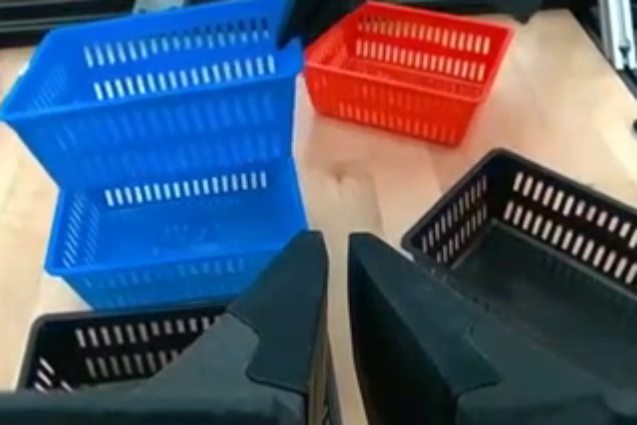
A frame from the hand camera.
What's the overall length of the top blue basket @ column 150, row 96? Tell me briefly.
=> Maybe 0.145 m.
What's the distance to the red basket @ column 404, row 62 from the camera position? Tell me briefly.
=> 0.577 m.
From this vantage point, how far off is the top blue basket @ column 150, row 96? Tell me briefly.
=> 0.318 m from the camera.
